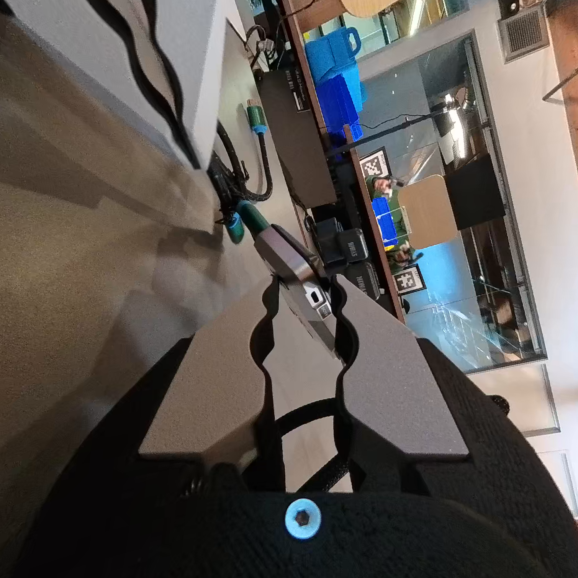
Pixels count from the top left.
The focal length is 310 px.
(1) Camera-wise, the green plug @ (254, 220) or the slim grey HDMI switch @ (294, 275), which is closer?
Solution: The slim grey HDMI switch
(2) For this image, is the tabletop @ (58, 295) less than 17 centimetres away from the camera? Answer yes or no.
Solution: Yes
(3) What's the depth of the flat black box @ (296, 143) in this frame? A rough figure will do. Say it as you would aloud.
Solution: Fifty-nine centimetres
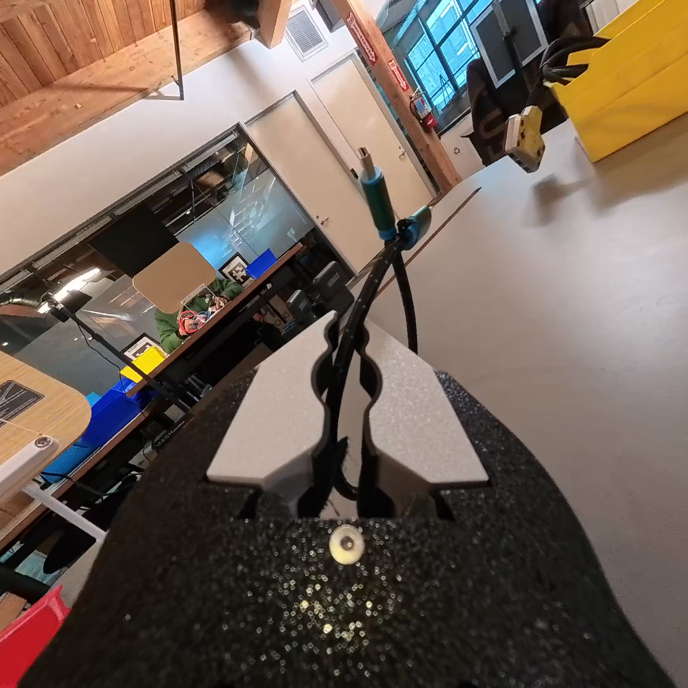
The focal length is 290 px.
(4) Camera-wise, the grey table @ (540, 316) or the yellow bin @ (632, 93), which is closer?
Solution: The grey table
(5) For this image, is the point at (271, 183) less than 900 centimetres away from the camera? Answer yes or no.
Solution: Yes
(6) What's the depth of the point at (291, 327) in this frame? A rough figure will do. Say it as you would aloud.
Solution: Fifty-four centimetres
